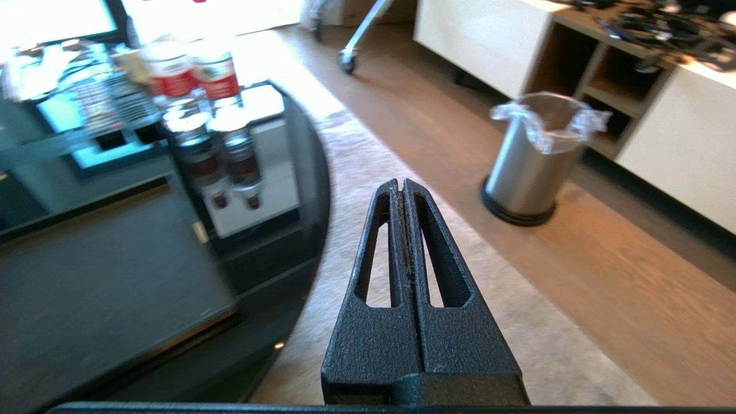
Which is the far one, the spot at pixel (81, 84) or the spot at pixel (341, 64)?
spot at pixel (341, 64)
